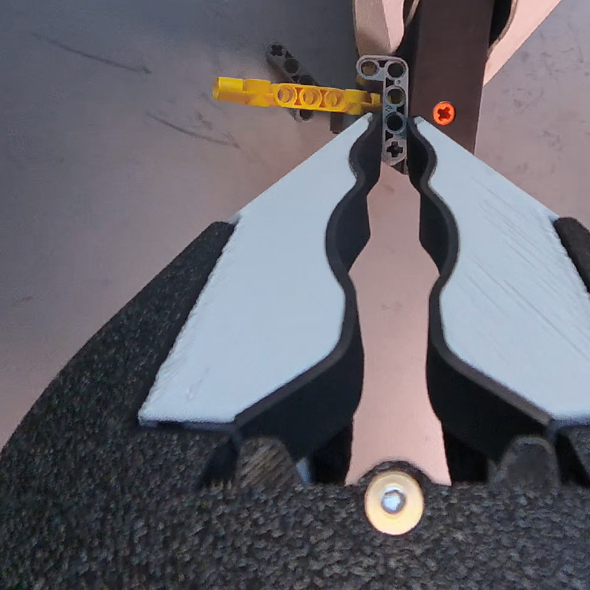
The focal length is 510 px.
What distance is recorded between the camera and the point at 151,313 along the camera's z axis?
86 mm

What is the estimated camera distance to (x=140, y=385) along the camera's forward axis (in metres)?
0.077

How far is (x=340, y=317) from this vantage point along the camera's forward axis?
79 millimetres

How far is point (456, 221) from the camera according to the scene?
0.091m

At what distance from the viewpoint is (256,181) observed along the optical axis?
20.2 cm

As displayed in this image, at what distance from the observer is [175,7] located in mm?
183

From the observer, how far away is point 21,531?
0.067m

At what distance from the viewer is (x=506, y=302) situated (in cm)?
7.6

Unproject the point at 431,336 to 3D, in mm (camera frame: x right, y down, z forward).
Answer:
(20, 6, 75)

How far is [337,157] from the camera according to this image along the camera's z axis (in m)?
0.111

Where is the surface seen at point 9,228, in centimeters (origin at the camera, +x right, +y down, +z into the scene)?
(-9.3, -2.6, 19.7)
